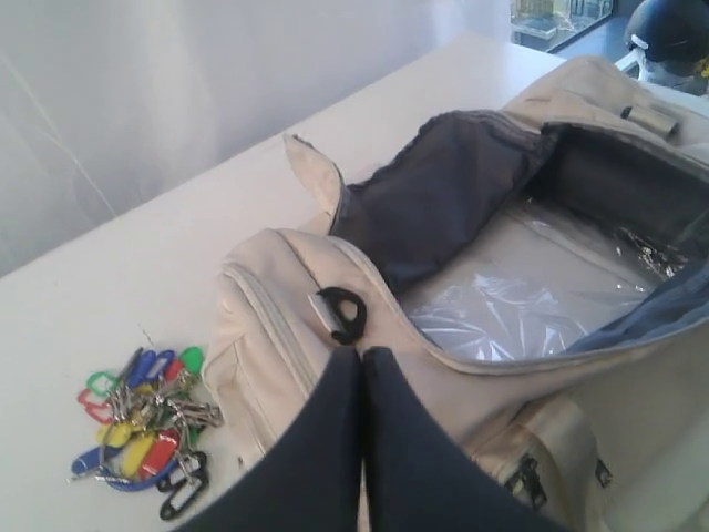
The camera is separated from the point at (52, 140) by 75.4 centimetres.
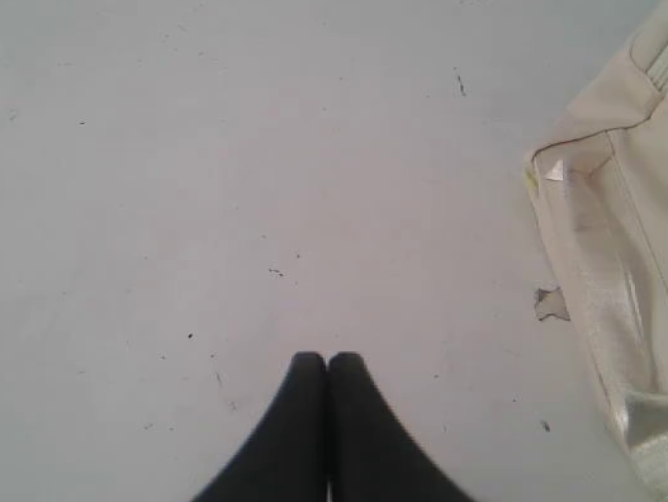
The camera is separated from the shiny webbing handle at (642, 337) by 24.9 centimetres.
